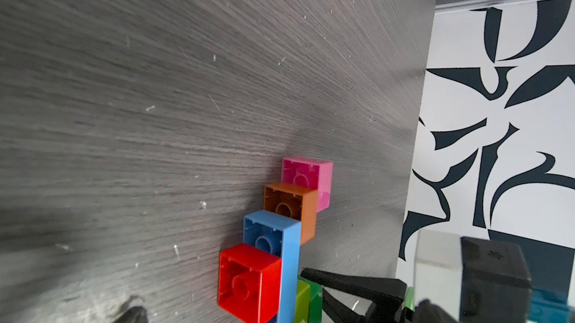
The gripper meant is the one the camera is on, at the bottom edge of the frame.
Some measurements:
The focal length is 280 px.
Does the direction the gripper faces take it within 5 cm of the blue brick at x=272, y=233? yes
